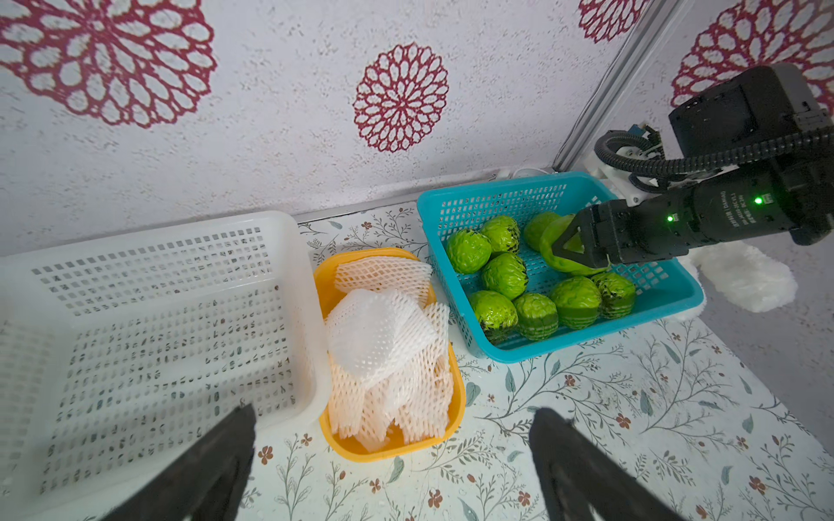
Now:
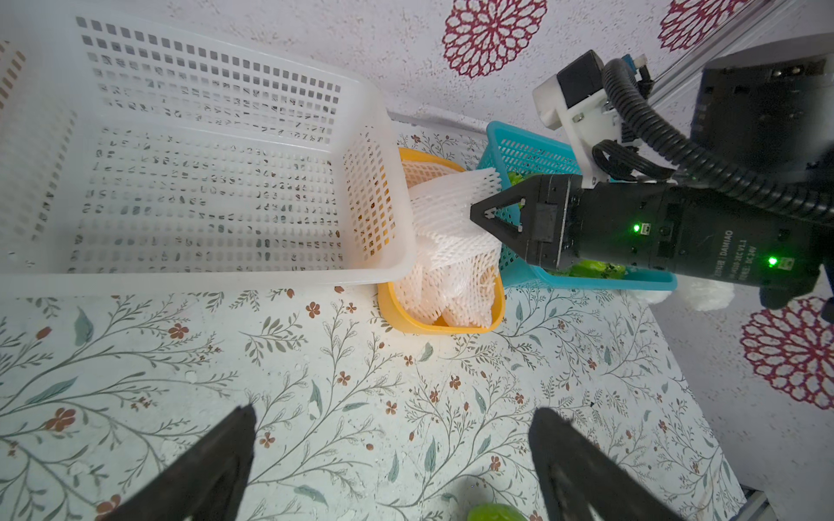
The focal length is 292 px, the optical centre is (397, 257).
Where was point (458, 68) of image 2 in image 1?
[387, 148]
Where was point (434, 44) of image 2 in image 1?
[353, 141]
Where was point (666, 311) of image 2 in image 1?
[726, 313]
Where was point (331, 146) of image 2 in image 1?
[274, 273]
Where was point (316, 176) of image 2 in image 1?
[264, 307]
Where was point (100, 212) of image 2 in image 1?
[71, 416]
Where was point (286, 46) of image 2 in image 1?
[226, 197]
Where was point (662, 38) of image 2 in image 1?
[591, 35]
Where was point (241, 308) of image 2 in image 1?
hidden
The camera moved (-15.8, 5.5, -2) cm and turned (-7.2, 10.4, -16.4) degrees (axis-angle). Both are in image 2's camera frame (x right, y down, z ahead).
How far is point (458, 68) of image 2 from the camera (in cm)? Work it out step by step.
In image 1: (387, 148)
Lens distortion: small, but non-square pixels can throw off triangulation
Depth by eye ≈ 52.4 cm
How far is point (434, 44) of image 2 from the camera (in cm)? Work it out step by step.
In image 1: (353, 141)
Lens distortion: small, but non-square pixels can throw off triangulation
Depth by eye ≈ 47.8 cm
